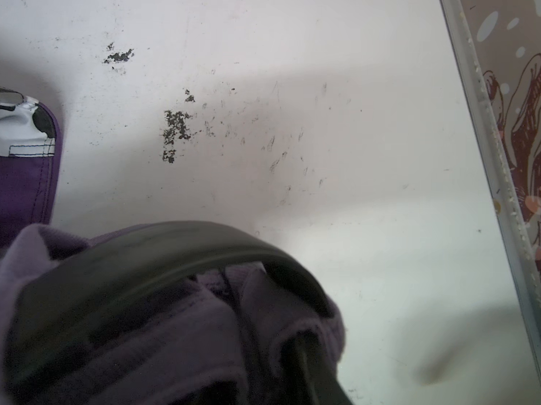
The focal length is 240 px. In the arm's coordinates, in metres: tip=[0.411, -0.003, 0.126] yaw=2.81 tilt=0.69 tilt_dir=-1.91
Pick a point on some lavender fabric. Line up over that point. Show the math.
Lavender fabric: pixel (219, 322)
Where the gripper would land: (256, 282)
Error right in the image ≈ -0.012 m
Error up in the image ≈ 0.007 m (measured parallel to the ground, though from here the point appears below the landing spot)
Image right, in the arm's axes = (cos(yaw), sin(yaw)) = (cos(2.81), sin(2.81)) = (-0.946, 0.326)
Image up, in the arm's axes = (-sin(yaw), cos(yaw)) = (-0.326, -0.946)
Move = error right * image right + error up * image up = -0.012 * (-0.946, 0.326) + 0.007 * (-0.326, -0.946) = (0.009, -0.011) m
Target = tip + move = (0.411, -0.003) + (0.009, -0.011) = (0.420, -0.014) m
Distance to move = sqrt(0.009^2 + (-0.011)^2) = 0.014 m
Lined up before the move (within 0.02 m)? 0.014 < 0.02, so yes
